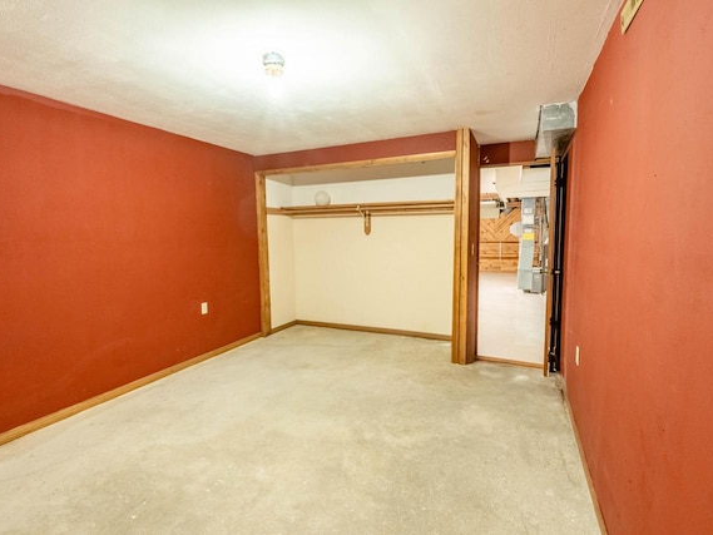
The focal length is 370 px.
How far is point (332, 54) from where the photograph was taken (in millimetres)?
1975

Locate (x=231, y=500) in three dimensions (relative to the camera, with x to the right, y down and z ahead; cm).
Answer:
(-61, 113, 177)

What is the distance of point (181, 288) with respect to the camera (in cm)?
350

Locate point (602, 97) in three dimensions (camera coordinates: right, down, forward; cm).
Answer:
(126, -88, 194)

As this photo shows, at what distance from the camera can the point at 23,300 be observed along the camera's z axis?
237cm

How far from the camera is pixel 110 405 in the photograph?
278cm

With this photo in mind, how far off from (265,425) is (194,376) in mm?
1226

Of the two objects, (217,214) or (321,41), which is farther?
(217,214)

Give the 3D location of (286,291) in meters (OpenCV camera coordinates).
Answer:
(-0.98, 0.33, 5.13)

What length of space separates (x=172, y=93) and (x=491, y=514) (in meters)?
3.02

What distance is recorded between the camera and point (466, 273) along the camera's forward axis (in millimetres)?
3521

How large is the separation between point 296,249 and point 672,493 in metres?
4.73

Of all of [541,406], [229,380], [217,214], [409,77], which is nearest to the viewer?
[409,77]

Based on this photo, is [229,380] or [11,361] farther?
[229,380]

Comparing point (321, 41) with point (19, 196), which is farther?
point (19, 196)

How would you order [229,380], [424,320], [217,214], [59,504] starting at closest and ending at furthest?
[59,504], [229,380], [217,214], [424,320]

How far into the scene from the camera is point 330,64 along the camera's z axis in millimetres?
2092

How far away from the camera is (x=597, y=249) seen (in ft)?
6.49

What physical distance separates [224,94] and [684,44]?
2361 millimetres

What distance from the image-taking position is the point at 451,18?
168cm

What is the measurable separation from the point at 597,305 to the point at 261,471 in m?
1.98

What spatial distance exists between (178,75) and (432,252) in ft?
10.7

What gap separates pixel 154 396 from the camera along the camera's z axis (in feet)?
9.61
